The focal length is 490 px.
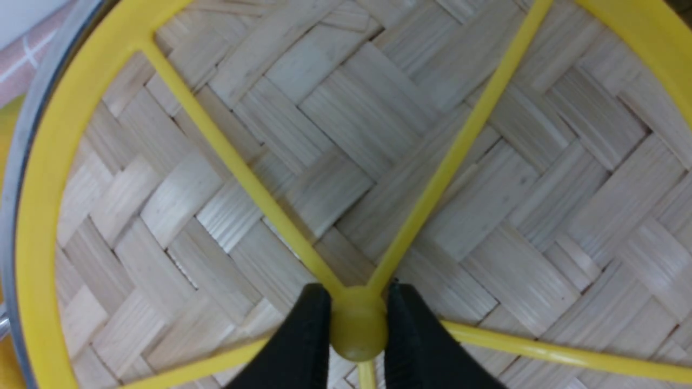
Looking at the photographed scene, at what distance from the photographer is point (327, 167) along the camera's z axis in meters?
0.133

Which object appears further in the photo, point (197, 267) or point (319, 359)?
point (197, 267)

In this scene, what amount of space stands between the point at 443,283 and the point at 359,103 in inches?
2.09

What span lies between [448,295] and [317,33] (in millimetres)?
79

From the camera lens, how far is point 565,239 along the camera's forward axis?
125 millimetres

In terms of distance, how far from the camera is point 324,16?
0.428 ft

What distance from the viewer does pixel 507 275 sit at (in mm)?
128

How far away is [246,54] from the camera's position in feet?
0.449

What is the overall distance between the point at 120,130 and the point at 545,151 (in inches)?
4.68

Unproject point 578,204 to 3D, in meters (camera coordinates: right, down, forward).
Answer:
(0.058, 0.001, 0.124)

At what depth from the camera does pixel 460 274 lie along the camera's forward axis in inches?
5.10

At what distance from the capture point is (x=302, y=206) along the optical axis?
0.134 meters

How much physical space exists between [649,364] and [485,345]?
0.132 ft

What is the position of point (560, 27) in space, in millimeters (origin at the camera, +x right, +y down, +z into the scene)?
(54, -44, 124)

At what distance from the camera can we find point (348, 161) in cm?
13.3

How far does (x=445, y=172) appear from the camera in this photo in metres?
0.126

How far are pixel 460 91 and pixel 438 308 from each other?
0.058 metres

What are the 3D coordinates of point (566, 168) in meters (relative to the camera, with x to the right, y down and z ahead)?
(0.056, -0.008, 0.125)

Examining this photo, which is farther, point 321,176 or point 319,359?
point 321,176

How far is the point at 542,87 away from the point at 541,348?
0.067m

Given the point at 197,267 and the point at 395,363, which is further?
the point at 197,267
